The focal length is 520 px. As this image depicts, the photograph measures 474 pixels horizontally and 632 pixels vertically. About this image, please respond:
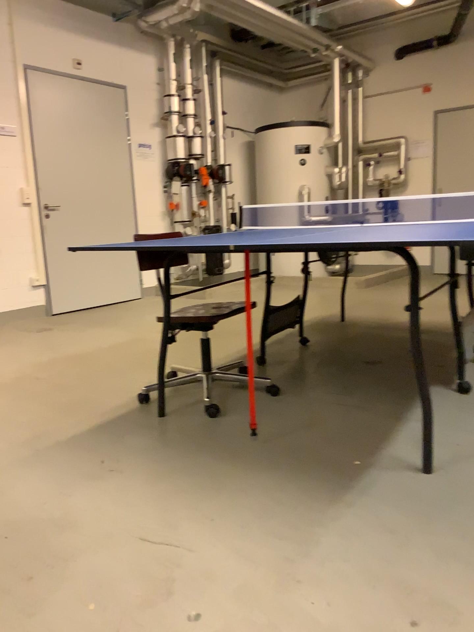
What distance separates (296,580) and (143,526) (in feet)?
1.54

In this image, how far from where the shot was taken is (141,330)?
399cm

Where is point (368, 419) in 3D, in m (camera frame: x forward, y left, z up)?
(2.13, -0.54, -0.45)

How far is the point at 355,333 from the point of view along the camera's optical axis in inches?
144

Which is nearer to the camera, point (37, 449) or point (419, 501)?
point (419, 501)

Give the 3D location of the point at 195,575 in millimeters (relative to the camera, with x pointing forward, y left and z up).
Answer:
(1242, 97, -631)

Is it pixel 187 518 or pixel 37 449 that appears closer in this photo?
pixel 187 518

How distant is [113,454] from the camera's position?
193 cm

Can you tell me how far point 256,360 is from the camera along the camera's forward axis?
2.98 metres

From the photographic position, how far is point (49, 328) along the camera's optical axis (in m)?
4.27

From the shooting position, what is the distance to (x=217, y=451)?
1.91 metres

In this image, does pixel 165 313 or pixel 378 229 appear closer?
pixel 378 229

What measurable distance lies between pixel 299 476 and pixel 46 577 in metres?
0.80

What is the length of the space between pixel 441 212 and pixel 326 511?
1907 mm

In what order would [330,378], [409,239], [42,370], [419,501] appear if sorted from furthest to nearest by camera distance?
[42,370] > [330,378] > [419,501] > [409,239]

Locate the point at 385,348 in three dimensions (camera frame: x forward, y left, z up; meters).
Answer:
(3.24, -0.92, -0.24)

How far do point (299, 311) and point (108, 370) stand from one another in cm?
118

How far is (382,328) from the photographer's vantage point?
376 cm

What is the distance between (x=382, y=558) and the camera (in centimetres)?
127

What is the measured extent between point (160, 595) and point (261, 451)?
0.77 meters

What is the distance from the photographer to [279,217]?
3.28 meters

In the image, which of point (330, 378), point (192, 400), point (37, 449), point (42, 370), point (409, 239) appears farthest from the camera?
point (42, 370)

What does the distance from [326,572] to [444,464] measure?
72cm
